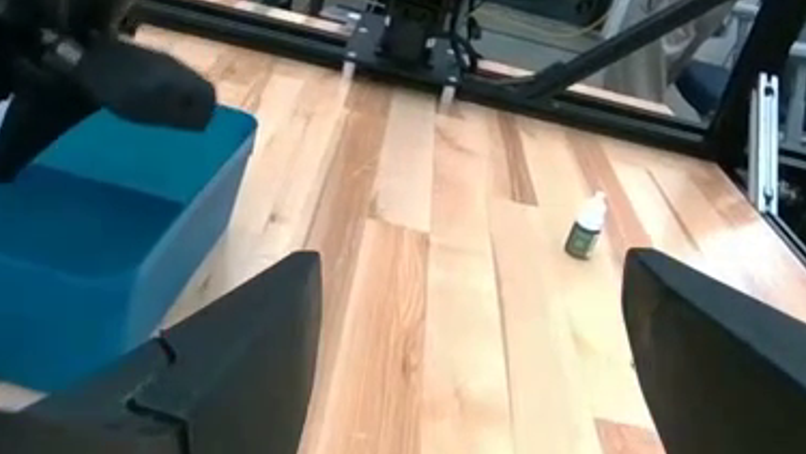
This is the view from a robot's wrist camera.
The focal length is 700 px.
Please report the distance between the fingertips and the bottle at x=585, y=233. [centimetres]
About 39.6 centimetres straight-line.
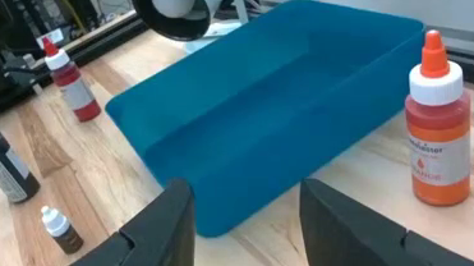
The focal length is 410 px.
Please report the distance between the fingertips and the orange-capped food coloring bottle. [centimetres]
About 17.3 centimetres straight-line.
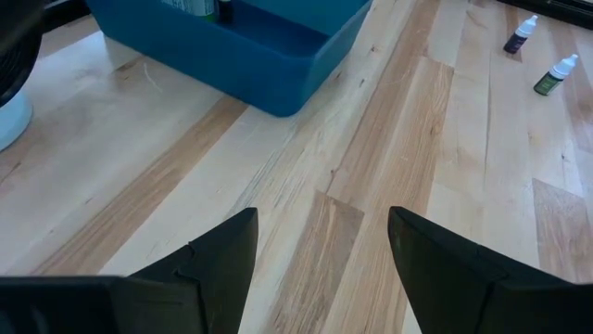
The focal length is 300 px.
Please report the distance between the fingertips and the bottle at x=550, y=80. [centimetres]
About 40.1 centimetres straight-line.
